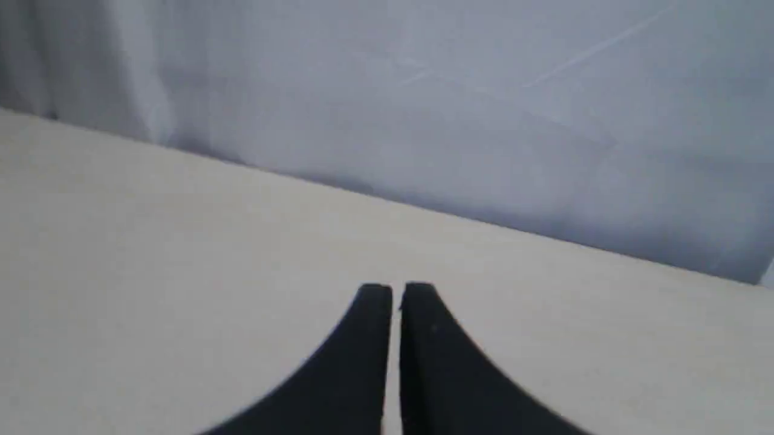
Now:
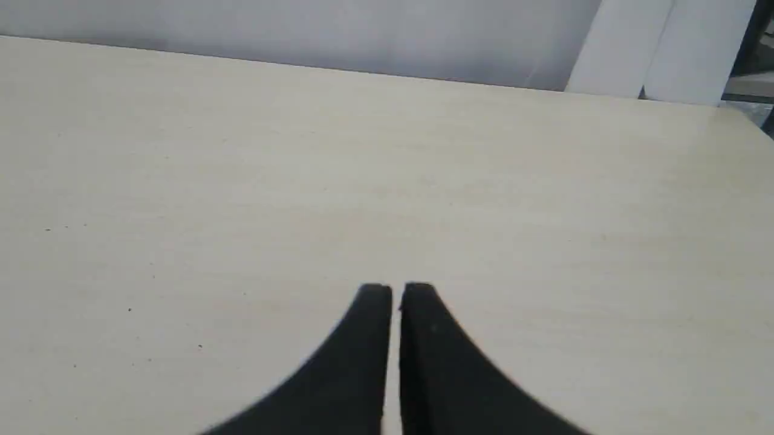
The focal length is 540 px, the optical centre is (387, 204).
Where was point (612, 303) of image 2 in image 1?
out of view
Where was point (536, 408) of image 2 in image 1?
on the gripper
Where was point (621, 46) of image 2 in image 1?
out of view
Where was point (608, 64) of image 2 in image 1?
out of view
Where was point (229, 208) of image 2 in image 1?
hidden
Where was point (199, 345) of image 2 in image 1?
out of view
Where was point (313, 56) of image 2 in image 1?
[499, 213]
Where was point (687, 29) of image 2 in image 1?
out of view
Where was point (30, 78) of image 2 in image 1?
[271, 214]
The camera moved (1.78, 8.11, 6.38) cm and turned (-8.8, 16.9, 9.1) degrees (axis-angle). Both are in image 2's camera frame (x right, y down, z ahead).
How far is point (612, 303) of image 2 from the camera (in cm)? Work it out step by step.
Same point in image 1: out of view, so can't triangulate
Depth by eye: about 39.2 cm
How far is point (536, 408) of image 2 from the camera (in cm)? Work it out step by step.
Same point in image 1: it moves with the camera, so can't triangulate
Depth by eye: about 7.0 cm
